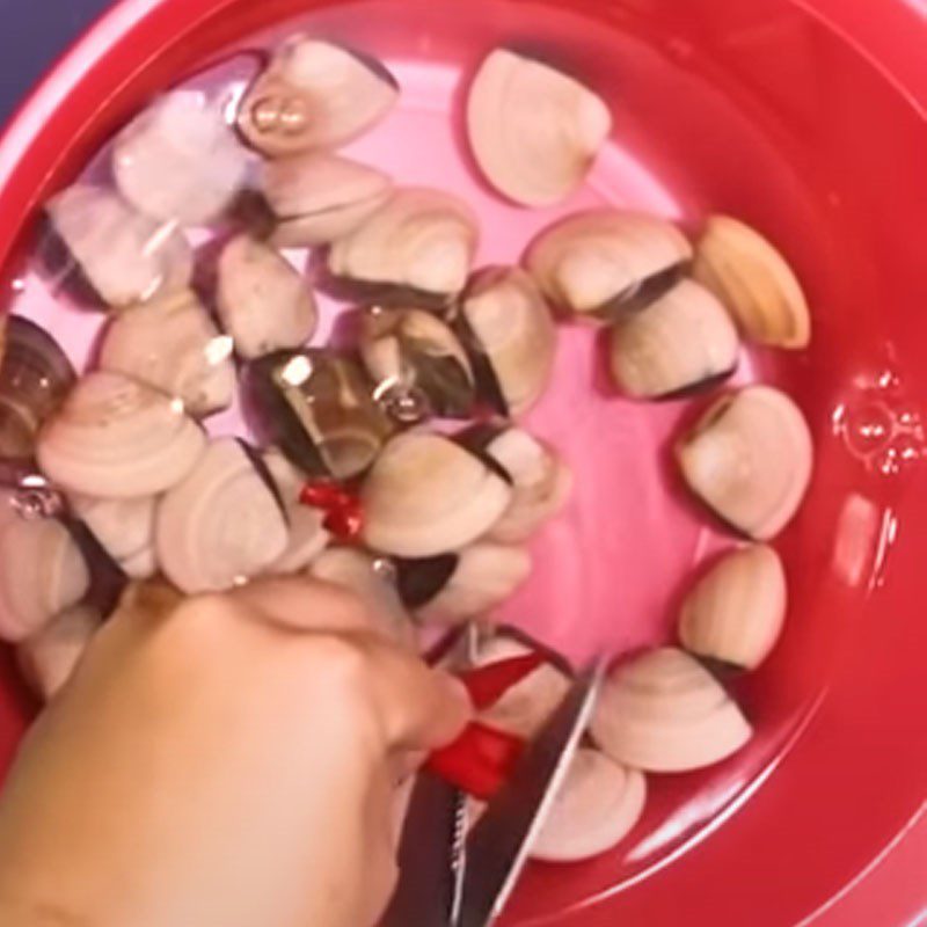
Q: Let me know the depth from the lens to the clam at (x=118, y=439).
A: 78.0cm
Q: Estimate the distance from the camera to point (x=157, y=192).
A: 79.3cm
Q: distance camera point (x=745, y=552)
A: 84.1cm
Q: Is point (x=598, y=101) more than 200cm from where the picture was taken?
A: no
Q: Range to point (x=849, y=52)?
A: 78.1cm
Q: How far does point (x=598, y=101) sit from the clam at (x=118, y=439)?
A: 16.2cm
